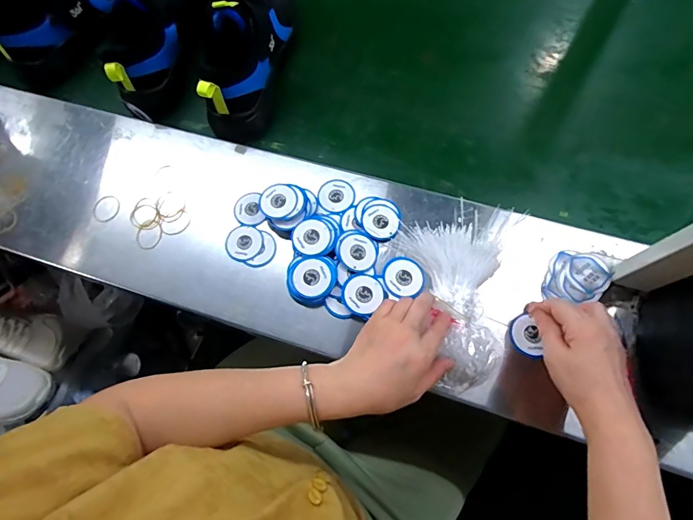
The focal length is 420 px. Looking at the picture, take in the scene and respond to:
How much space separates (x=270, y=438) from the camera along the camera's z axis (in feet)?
1.653

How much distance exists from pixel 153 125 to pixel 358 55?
1.108 ft

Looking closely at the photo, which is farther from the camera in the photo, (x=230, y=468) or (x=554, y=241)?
(x=554, y=241)

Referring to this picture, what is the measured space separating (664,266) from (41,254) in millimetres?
710

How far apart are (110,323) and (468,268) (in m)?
0.684

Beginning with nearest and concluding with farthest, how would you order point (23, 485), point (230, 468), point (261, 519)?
point (23, 485), point (261, 519), point (230, 468)

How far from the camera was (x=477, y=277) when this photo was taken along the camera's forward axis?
489 millimetres

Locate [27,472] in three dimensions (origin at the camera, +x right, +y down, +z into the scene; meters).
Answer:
(-0.189, 0.126, 0.242)

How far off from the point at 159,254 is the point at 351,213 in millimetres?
249

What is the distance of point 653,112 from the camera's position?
61.8 centimetres

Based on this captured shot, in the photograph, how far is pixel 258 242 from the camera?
0.521 m

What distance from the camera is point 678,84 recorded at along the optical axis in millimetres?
635

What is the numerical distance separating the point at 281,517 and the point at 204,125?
19.99 inches

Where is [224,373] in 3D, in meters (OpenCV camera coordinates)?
(-0.115, 0.106, 0.391)

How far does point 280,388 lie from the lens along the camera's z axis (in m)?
0.383

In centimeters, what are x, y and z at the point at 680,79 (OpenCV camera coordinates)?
(49.1, -26.8, 64.1)

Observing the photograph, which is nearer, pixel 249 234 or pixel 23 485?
pixel 23 485

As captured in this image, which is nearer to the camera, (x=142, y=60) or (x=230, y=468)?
(x=230, y=468)

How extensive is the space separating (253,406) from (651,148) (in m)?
0.611

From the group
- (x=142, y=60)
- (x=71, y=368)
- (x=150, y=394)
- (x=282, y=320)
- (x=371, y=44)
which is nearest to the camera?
(x=150, y=394)

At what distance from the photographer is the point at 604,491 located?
0.346m

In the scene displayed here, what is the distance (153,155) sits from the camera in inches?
22.19

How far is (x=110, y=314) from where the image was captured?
0.788 m
